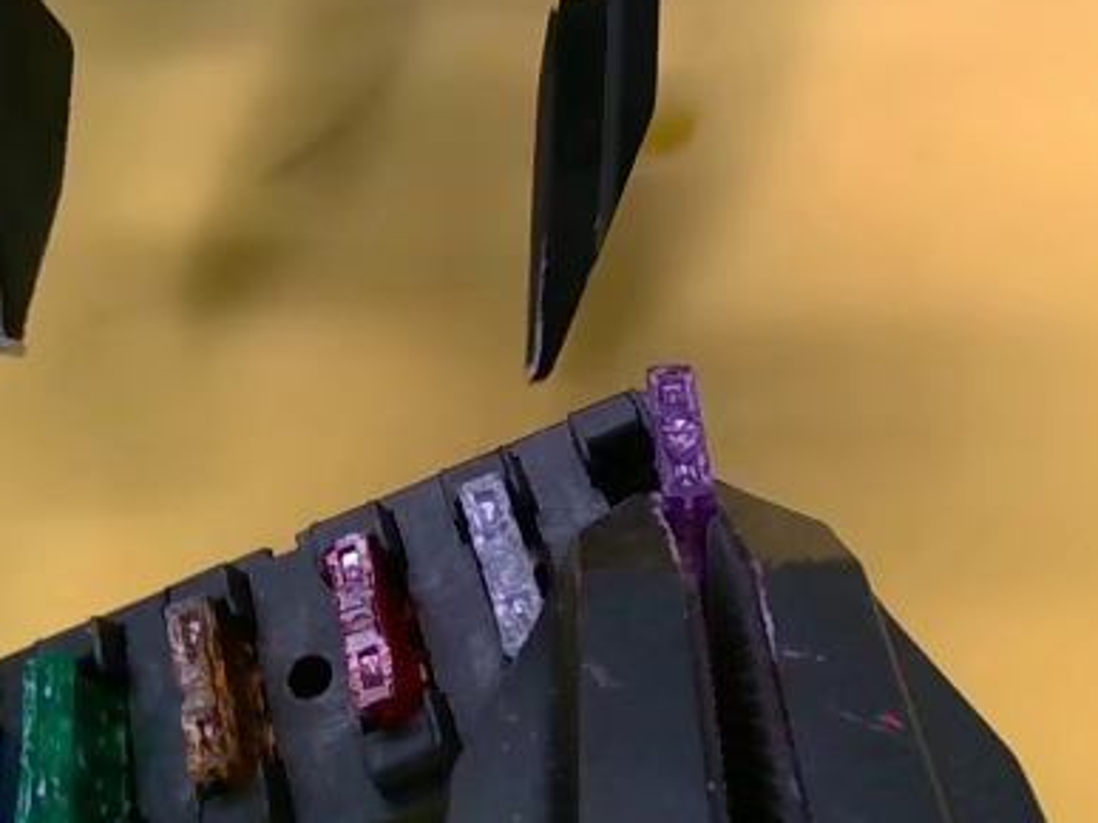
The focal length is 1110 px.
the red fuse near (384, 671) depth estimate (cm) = 11.1
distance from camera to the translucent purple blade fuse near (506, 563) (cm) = 11.7
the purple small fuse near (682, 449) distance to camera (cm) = 10.5
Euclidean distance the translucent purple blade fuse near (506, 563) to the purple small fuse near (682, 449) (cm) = 2.5
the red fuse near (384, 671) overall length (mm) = 21
